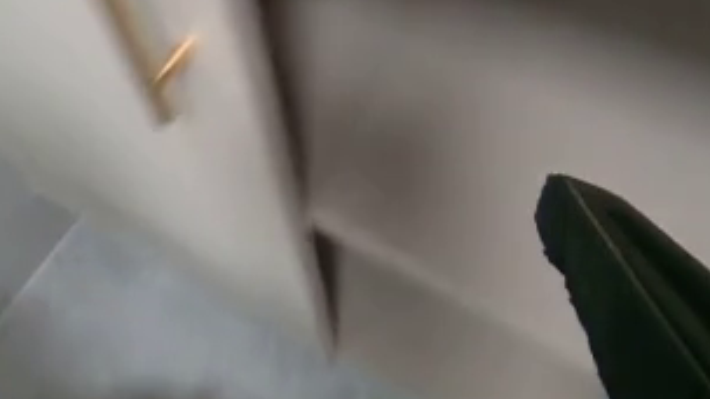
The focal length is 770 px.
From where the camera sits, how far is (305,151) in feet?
1.78

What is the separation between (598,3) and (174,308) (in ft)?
2.02

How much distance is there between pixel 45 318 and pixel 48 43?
599mm

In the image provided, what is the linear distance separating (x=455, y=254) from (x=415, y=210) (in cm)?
3.9

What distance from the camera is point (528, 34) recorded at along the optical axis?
1.786 feet

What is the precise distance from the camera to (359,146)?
20.96 inches

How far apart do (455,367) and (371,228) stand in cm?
23.7

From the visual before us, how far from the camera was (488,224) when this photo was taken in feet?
1.64

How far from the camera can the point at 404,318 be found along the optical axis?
2.349 ft

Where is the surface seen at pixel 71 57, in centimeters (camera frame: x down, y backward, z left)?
(-9.2, -47.3, 18.2)

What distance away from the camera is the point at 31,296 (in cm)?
98.0

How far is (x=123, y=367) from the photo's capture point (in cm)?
92.7

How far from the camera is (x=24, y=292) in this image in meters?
0.98

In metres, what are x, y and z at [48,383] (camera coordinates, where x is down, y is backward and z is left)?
(0.238, -0.930, 0.392)

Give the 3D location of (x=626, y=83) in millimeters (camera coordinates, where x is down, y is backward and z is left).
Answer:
(-72, -522, -165)

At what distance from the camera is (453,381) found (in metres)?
0.69

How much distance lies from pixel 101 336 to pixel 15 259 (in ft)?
0.52

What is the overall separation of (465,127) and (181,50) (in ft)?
0.71
